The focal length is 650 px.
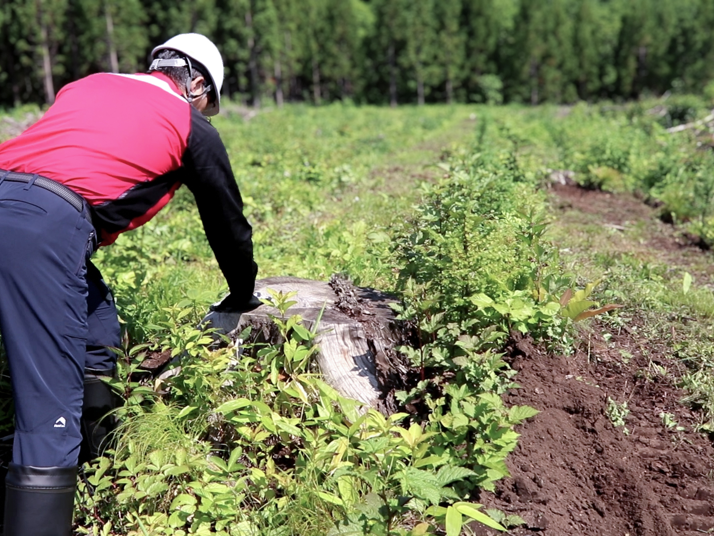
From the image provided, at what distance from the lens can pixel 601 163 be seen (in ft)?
27.9

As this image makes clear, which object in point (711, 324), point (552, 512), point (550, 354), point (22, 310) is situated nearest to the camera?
point (22, 310)

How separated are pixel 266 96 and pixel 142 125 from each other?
138 feet

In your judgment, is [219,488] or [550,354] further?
[550,354]

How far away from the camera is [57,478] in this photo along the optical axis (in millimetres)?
2286

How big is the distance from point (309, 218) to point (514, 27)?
151 feet

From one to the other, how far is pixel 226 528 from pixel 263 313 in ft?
3.42

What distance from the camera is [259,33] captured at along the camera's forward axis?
126 ft

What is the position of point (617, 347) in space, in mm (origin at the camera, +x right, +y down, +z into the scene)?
(1375, 419, 3575)

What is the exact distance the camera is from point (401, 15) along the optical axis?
4546 centimetres

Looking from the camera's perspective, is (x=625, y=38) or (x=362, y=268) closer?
(x=362, y=268)

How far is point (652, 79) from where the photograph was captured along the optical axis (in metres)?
46.1

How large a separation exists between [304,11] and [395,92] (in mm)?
8508

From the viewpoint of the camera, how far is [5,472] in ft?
9.85

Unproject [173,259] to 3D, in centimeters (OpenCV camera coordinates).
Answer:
(-145, -7, 510)

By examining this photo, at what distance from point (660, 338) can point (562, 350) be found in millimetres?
753

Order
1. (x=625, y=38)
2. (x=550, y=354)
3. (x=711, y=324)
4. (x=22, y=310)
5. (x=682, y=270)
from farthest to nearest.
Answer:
(x=625, y=38), (x=682, y=270), (x=711, y=324), (x=550, y=354), (x=22, y=310)

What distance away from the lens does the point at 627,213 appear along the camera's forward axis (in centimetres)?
729

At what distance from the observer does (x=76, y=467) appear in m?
2.39

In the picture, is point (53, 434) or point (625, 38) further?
point (625, 38)

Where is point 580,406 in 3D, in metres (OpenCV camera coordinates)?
(1.02, 0.64, 3.09)

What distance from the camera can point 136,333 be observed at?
3447mm

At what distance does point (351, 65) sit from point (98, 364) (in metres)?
48.0
